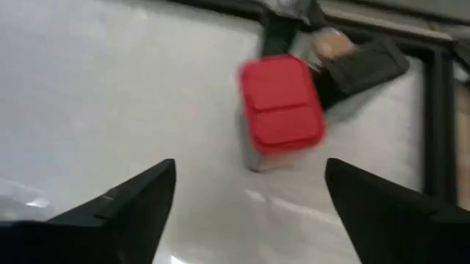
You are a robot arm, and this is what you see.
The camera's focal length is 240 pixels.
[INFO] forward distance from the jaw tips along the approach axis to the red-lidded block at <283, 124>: 4 cm.
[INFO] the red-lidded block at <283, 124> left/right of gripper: Right.
